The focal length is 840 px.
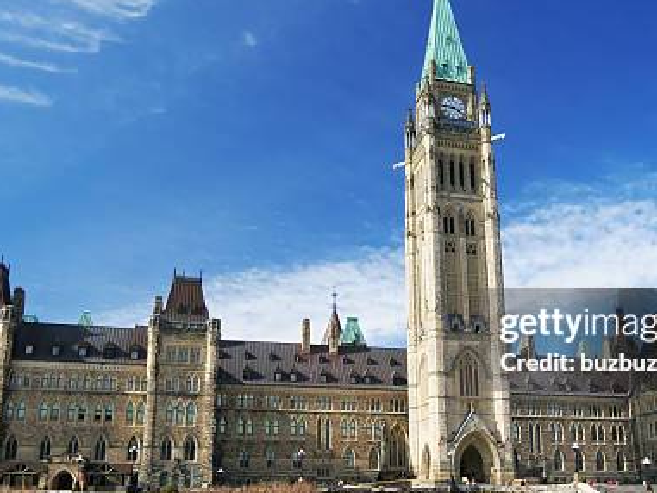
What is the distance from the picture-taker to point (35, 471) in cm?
8225

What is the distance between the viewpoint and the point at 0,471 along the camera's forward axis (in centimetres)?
8196

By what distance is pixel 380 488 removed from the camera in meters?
68.9

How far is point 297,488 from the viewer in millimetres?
52593

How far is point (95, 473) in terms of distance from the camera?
8219 cm

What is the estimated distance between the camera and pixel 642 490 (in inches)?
2738

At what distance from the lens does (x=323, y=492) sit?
6030 centimetres

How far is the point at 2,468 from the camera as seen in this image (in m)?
82.0
